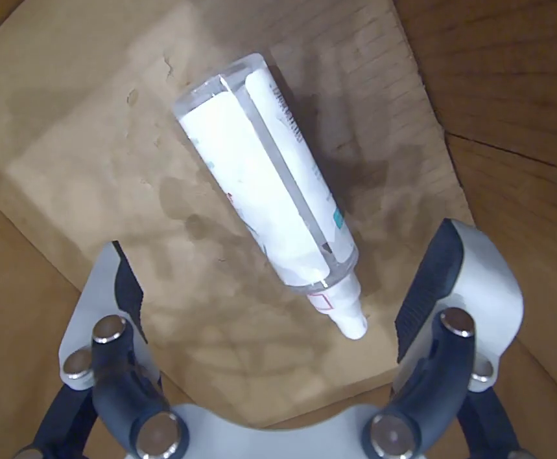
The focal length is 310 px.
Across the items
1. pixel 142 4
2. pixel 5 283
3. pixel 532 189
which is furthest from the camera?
pixel 5 283

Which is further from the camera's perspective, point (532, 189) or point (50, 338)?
point (50, 338)

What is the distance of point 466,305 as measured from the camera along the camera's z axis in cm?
8.1

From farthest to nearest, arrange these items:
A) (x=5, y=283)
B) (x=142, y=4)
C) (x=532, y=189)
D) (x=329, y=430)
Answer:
(x=5, y=283)
(x=142, y=4)
(x=532, y=189)
(x=329, y=430)

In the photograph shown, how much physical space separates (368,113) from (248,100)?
0.066 m

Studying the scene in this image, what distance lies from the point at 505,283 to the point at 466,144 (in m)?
0.069

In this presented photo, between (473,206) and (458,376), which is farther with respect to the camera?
(473,206)

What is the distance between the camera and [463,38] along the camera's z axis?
0.284 feet

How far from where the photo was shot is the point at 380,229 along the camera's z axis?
0.166 metres

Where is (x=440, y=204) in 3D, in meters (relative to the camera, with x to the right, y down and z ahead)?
(0.083, -0.011, 0.159)

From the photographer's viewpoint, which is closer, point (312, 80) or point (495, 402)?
point (495, 402)

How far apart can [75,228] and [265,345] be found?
0.131 meters

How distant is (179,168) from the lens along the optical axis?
0.155 meters

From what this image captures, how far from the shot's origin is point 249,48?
12.9 cm

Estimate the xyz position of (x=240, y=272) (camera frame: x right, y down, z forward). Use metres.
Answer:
(-0.022, 0.026, 0.182)

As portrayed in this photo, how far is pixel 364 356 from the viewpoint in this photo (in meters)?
0.207

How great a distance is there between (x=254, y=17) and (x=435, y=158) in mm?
105

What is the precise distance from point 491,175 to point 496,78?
0.156ft

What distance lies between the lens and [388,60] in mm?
128

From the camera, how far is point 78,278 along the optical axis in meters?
0.188

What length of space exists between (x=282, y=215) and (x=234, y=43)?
78mm

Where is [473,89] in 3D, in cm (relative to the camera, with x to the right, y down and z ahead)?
(6.5, -4.6, 9.7)

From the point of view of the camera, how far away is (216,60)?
132mm
